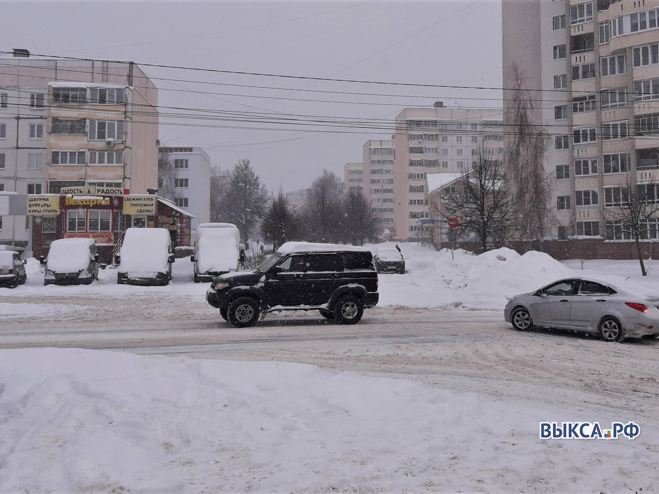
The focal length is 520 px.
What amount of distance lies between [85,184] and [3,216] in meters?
11.5

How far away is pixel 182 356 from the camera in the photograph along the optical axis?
378 inches

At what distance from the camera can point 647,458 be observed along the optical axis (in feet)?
15.8

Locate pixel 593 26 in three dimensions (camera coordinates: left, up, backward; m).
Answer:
(-24.26, 20.29, -48.50)

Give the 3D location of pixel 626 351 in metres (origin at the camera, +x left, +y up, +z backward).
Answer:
(-5.73, -2.02, -10.20)

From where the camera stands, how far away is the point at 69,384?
20.8ft

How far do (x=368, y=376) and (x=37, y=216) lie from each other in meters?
36.7

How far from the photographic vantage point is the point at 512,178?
154ft

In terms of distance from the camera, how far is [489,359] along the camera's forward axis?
376 inches

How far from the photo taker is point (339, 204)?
77.4 m

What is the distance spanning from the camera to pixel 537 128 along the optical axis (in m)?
49.3

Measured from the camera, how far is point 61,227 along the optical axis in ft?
121

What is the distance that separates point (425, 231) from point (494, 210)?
162ft

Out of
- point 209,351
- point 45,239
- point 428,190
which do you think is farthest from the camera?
point 428,190

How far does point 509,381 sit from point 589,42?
170 feet

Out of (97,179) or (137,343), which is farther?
(97,179)

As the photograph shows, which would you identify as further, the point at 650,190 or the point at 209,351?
the point at 650,190

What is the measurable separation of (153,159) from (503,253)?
155 feet

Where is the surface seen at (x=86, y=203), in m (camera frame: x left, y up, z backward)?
(17.30, 3.11, -37.20)

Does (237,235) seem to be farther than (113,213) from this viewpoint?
No

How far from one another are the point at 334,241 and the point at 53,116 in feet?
101

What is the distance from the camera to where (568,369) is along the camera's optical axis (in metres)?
8.59

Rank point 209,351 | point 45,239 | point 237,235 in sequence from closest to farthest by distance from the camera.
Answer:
1. point 209,351
2. point 237,235
3. point 45,239
